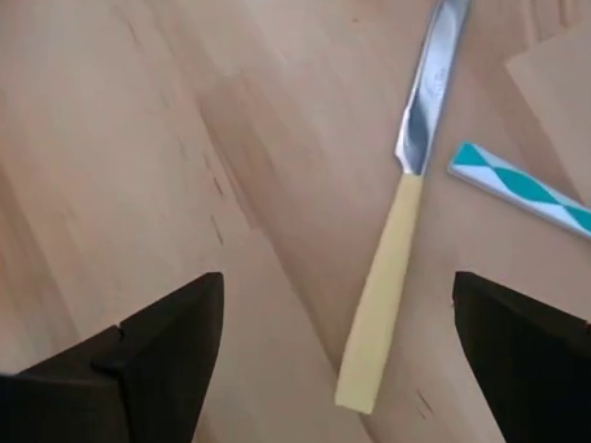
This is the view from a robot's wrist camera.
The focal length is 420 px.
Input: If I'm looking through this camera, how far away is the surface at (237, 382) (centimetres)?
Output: about 20.9 cm
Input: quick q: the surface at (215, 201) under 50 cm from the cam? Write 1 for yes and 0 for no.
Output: 1
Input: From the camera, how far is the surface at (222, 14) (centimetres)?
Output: about 21.4 cm
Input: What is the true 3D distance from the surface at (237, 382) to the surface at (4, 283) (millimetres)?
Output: about 138 mm
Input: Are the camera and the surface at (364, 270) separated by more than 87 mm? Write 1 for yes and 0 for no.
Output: 1
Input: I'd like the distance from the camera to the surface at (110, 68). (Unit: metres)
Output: about 0.221 m
